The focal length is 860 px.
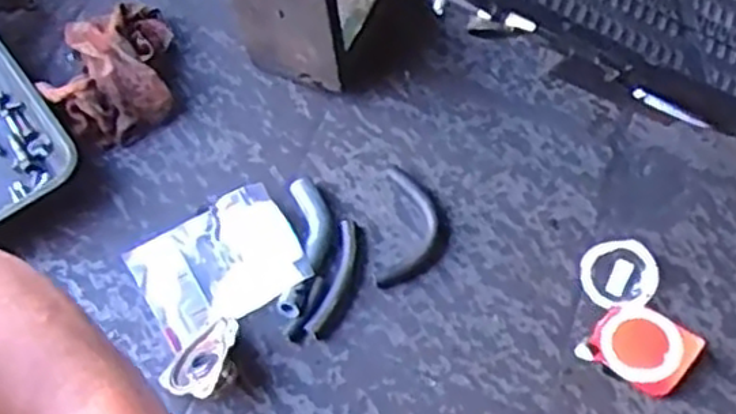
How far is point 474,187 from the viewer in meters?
0.86

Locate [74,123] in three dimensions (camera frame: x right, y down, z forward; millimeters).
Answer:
(-294, -84, 838)

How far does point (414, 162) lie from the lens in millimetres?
869

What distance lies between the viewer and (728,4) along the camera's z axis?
1.965 ft

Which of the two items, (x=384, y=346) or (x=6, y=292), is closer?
(x=6, y=292)

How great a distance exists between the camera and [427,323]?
0.80 m

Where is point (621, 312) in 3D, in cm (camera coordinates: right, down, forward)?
(23.3, 9.8, 81.3)

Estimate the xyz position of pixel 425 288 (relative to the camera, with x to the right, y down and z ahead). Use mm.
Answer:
(54, 77, 817)

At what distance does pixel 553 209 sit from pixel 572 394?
7.25 inches

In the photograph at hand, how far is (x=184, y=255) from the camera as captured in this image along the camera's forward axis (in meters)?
0.80

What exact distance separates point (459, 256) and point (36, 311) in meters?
0.53

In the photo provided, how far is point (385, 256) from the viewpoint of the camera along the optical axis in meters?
0.82

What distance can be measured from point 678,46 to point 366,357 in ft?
1.25

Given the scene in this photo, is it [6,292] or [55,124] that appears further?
[55,124]

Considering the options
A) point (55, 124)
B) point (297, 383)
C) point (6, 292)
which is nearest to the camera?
point (6, 292)

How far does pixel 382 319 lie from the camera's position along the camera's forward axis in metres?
0.80

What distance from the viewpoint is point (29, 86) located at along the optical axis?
0.85 meters

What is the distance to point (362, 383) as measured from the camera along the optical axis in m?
0.77

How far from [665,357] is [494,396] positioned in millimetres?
158

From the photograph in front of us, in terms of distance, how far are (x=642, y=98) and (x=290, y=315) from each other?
0.36m

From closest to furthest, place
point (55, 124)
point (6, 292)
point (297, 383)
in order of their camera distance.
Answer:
point (6, 292)
point (297, 383)
point (55, 124)

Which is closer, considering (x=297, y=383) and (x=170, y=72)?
(x=297, y=383)

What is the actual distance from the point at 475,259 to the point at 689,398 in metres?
0.22
